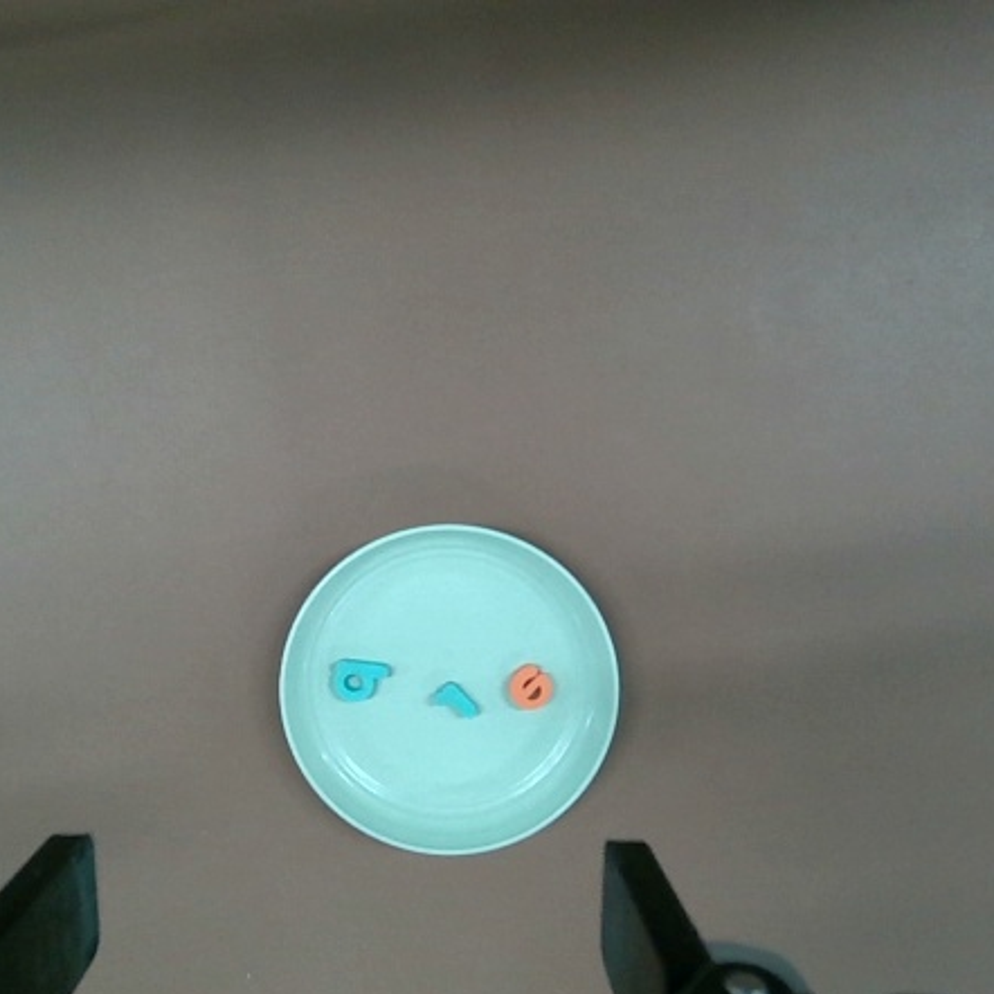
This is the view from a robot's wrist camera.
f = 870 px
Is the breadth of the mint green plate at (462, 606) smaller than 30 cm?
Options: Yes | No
Yes
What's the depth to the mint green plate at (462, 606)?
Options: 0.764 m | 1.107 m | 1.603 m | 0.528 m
0.528 m
